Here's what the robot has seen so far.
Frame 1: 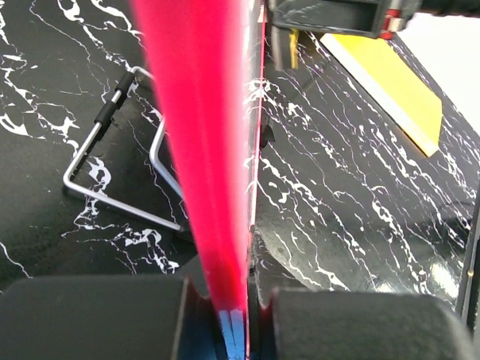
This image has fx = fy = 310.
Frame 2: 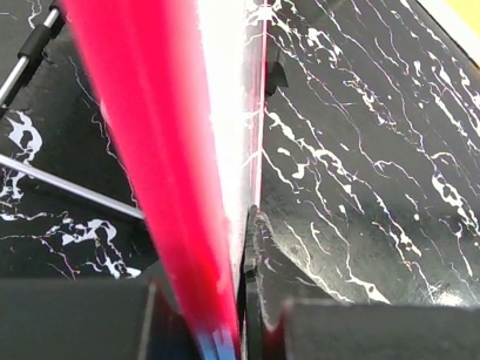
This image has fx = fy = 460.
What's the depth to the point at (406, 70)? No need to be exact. ~47 cm.
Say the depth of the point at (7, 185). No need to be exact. ~25 cm.
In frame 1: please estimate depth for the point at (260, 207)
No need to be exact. ~34 cm.
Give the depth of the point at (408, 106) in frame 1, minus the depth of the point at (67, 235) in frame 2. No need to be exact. 35 cm.
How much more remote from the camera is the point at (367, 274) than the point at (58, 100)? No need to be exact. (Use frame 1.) ~12 cm.
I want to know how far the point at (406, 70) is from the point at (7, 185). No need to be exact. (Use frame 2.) ~40 cm.
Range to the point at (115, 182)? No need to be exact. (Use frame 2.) ~28 cm.
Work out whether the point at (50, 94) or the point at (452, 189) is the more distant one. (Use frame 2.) The point at (452, 189).
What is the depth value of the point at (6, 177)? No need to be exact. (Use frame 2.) ~25 cm.
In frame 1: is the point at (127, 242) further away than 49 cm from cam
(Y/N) N.
